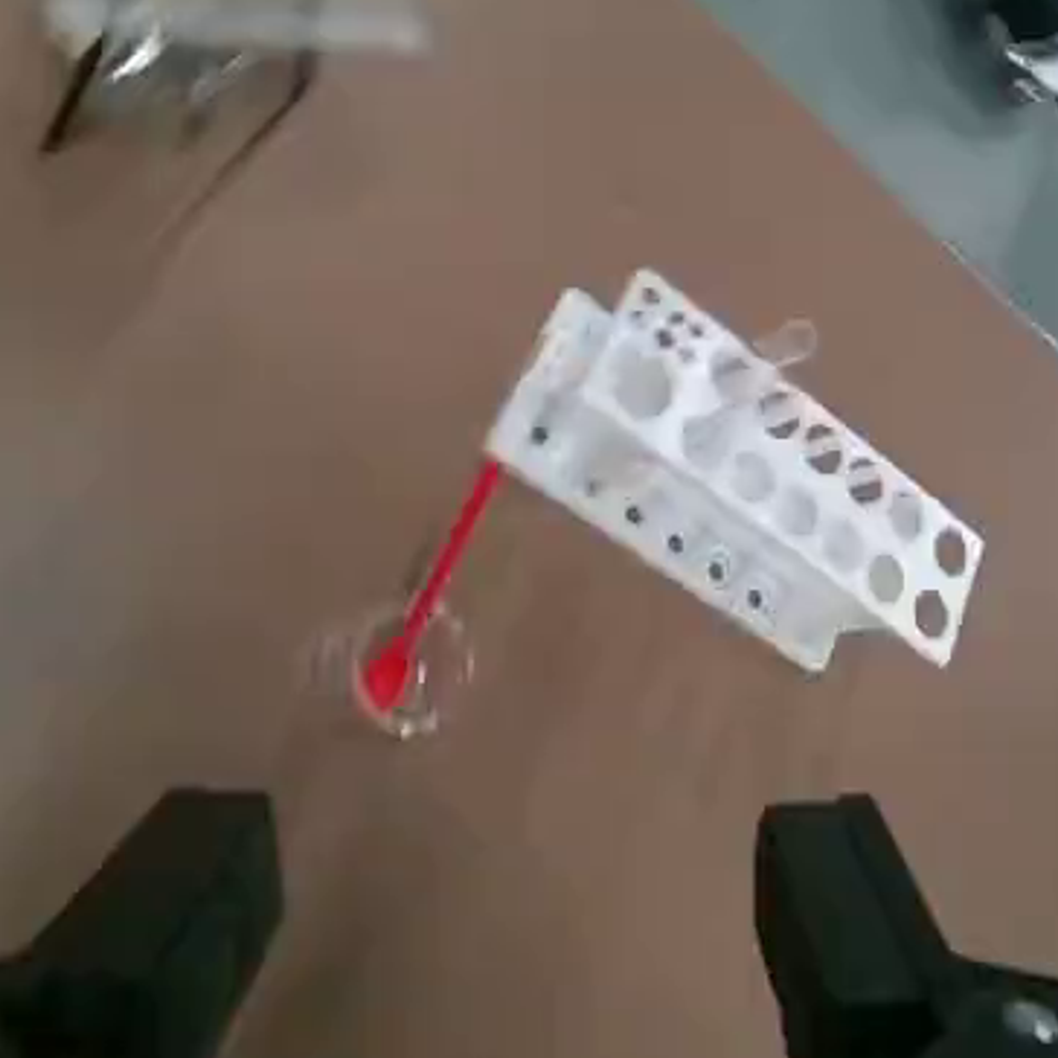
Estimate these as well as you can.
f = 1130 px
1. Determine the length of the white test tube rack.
9.4 inches or so.
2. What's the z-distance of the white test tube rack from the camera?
Close to 17.9 inches.
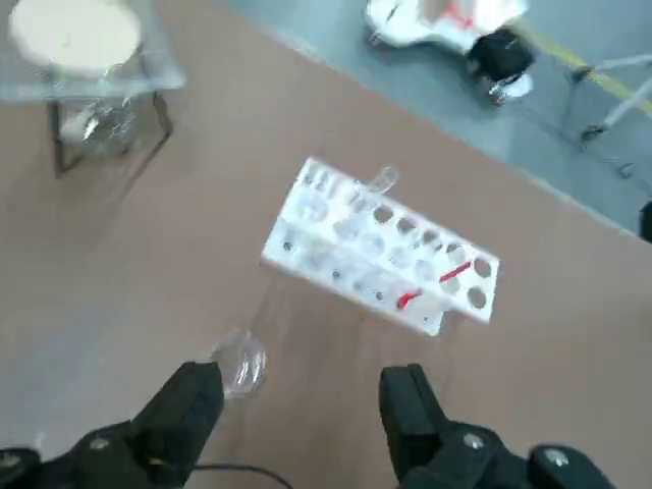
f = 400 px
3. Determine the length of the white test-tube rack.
8.8 inches or so.
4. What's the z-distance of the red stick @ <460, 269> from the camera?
Close to 13.2 inches.
